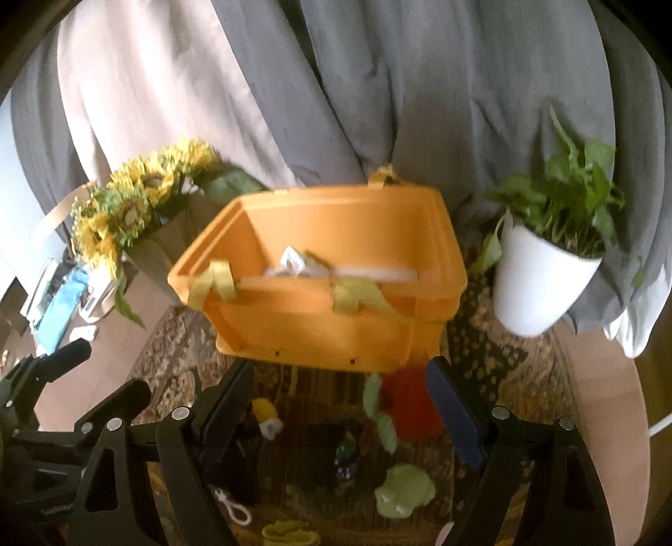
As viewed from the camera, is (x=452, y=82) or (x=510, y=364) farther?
(x=510, y=364)

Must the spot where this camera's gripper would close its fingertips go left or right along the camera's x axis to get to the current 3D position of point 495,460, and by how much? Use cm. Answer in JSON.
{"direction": "right", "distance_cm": 4.0}

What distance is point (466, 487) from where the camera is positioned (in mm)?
181

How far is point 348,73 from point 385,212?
7.79 inches

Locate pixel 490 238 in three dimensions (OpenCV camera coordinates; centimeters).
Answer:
(16.7, -5.6, 25.0)

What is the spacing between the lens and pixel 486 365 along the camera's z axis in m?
0.28

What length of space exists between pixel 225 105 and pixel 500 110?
423 millimetres

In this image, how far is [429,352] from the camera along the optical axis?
269 millimetres

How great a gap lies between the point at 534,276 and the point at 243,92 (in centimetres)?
51.2

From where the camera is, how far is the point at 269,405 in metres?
0.26

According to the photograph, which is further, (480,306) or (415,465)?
(480,306)

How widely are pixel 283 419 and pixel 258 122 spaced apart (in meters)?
0.47

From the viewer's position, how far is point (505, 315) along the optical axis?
11.82 inches

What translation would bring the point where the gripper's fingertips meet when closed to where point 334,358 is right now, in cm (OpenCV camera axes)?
(-0.8, 4.4, 16.7)

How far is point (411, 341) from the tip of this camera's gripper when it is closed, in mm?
125

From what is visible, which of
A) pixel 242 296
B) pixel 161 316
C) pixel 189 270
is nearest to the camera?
pixel 242 296

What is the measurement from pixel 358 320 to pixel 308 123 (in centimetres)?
26.7

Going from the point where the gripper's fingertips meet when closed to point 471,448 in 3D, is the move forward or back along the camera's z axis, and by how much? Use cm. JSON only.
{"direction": "back", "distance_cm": 6.8}

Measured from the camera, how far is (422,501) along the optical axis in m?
0.17

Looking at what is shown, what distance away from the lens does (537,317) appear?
259mm

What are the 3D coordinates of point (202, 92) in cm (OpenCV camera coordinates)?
(-21.6, -30.8, 27.2)

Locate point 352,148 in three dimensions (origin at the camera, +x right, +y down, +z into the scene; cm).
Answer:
(1.8, -20.5, 33.8)

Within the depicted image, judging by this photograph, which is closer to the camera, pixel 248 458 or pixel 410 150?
pixel 248 458

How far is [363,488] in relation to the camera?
0.20 m

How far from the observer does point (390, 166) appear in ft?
0.99

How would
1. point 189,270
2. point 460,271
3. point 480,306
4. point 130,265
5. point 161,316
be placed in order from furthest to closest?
1. point 130,265
2. point 161,316
3. point 480,306
4. point 189,270
5. point 460,271

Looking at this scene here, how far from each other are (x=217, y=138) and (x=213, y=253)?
20.4 centimetres
